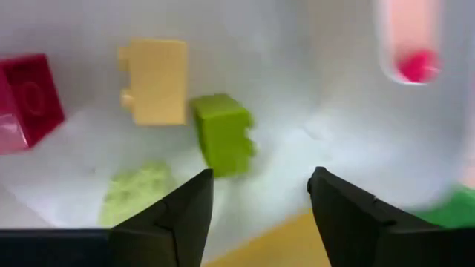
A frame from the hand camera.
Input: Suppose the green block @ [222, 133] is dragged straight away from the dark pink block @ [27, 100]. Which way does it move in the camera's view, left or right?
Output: Right
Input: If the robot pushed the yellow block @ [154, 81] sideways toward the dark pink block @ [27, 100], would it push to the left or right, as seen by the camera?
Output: Left
